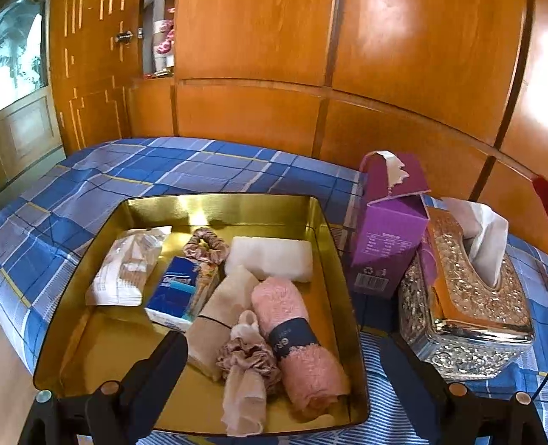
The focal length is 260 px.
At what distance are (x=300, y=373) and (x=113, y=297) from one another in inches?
7.83

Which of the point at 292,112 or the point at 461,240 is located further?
the point at 292,112

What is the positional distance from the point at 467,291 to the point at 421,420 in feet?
0.488

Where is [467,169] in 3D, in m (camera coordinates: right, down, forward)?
(0.420, -0.135, 0.451)

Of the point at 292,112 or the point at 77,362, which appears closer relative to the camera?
the point at 77,362

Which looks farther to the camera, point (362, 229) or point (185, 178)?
point (185, 178)

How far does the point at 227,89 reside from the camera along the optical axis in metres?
0.554

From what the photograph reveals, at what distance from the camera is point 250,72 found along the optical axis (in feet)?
1.688

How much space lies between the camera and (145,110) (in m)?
0.664

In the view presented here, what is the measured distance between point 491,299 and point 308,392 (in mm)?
165

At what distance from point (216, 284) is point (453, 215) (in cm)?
25.7

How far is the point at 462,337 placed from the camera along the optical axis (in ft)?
0.462

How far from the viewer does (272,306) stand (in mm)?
215

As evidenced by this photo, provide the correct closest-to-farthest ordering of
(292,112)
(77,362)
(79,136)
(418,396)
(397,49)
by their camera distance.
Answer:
(418,396), (77,362), (397,49), (292,112), (79,136)

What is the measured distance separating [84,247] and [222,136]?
0.431m

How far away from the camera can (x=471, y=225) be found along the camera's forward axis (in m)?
0.195

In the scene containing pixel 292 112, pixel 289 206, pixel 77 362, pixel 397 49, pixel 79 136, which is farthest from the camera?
pixel 79 136

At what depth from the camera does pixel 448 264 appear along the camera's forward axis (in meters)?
0.183

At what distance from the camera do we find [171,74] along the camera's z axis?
0.592 metres

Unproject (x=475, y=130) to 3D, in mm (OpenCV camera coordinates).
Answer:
(411, -211, 400)

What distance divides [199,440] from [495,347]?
0.832 feet

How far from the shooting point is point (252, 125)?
59.1 cm

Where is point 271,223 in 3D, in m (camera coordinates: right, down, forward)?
(-0.004, 0.001, 0.366)
